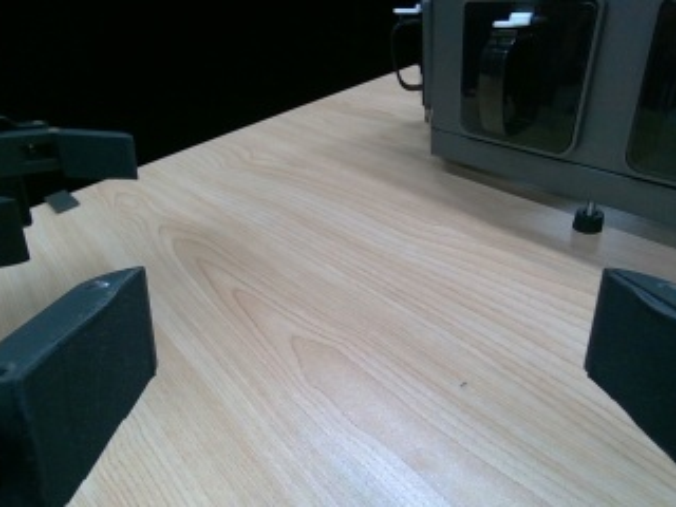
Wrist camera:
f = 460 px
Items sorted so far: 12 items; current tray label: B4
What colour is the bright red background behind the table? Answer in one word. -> Black
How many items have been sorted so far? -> 12 items
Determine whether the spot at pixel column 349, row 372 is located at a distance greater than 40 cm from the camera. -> No.
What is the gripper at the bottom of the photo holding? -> Nothing, it's empty.
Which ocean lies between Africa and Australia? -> The Indian Ocean
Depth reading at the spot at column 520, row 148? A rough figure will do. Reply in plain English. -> The depth is 27 cm.
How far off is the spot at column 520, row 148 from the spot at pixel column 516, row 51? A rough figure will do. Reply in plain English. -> It's about 6 cm.
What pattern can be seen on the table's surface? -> The table has a light wood grain pattern with wavy, curving lines.
